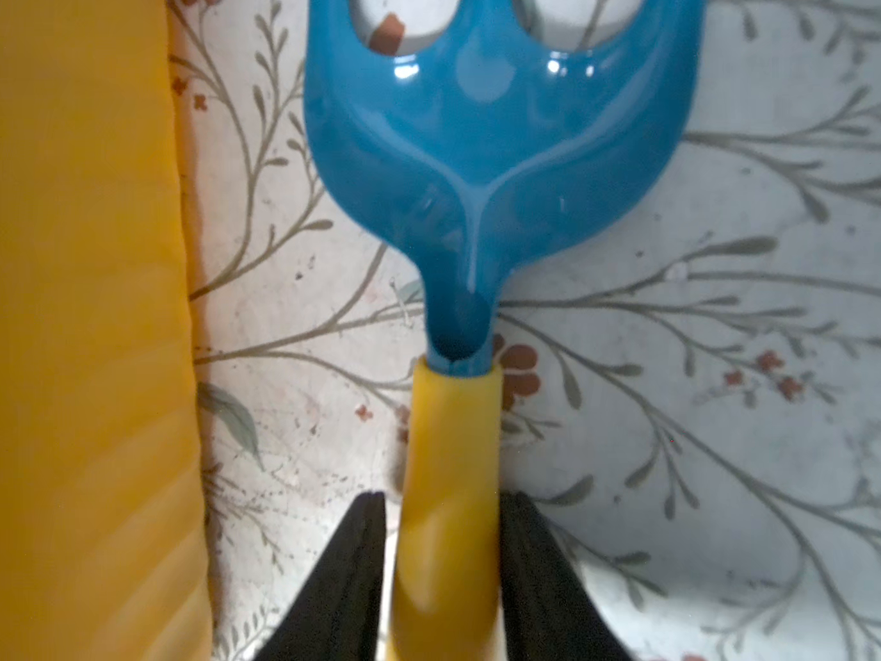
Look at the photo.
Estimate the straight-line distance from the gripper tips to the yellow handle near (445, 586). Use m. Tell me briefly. Around 0.015 m to the yellow handle.
